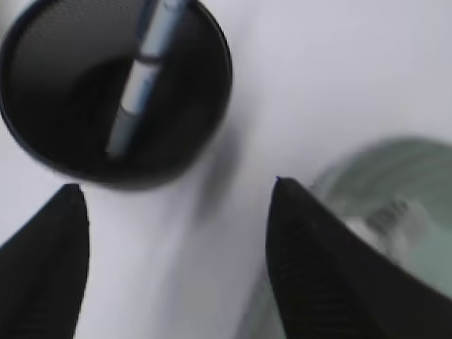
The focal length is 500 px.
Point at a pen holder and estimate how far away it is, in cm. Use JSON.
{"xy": [67, 55], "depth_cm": 19.9}
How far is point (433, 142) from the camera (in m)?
0.178
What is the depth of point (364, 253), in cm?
8.7
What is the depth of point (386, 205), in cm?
22.6
